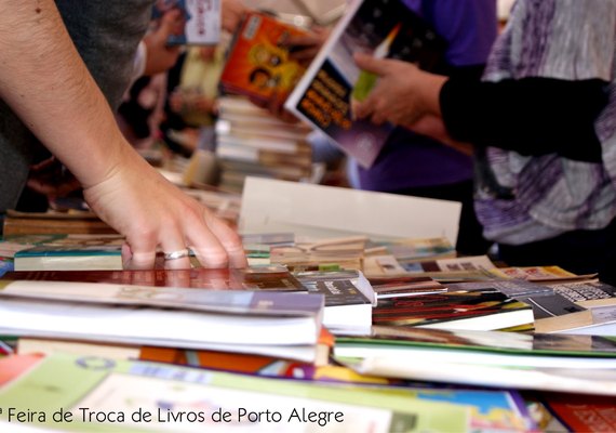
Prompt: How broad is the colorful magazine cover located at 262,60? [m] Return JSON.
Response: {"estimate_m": 0.15}

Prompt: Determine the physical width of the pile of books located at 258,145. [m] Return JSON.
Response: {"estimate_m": 0.19}

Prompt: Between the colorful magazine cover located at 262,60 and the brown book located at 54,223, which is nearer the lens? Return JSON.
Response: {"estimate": "brown book"}

